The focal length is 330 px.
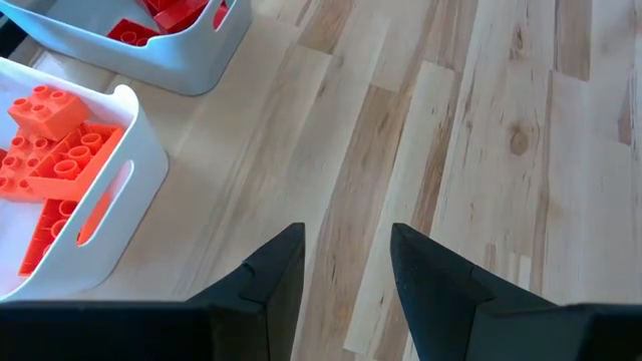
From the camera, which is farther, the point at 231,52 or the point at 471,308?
the point at 231,52

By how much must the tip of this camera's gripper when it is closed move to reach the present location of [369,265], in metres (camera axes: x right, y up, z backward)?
(0.026, -0.045, -0.146)

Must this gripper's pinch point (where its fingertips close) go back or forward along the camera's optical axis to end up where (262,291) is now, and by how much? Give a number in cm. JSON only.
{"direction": "back", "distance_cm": 4.7}

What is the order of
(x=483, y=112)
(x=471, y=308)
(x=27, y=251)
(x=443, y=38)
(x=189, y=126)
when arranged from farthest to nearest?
1. (x=443, y=38)
2. (x=483, y=112)
3. (x=189, y=126)
4. (x=27, y=251)
5. (x=471, y=308)

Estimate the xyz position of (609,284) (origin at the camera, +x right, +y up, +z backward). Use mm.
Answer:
(237, -84, -267)

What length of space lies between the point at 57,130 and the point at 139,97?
74 mm

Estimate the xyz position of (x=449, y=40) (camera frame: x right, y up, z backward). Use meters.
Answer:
(0.133, 0.150, -0.340)

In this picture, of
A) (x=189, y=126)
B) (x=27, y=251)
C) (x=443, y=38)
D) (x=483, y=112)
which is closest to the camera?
(x=27, y=251)

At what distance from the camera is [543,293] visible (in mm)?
259

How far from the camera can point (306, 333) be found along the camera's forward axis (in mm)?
236

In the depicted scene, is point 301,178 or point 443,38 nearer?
point 301,178

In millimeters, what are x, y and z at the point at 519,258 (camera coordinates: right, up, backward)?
(163, -62, -268)

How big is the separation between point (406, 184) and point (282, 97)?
5.38 inches

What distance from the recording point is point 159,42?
0.22m

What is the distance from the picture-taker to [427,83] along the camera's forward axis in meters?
0.32

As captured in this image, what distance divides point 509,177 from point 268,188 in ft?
0.70

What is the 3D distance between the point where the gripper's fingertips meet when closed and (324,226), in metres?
0.15

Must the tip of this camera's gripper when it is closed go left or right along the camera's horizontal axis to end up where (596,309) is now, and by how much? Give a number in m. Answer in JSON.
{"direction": "right", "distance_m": 0.022}

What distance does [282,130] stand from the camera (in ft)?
0.95

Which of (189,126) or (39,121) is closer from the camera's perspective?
(39,121)

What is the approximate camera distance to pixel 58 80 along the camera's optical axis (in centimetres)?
22.4

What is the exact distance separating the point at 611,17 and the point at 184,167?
492 mm

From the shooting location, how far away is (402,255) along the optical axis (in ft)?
0.31

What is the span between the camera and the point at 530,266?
0.873ft

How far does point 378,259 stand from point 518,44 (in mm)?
281

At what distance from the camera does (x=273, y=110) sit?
294mm

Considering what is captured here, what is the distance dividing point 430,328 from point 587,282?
10.73 inches
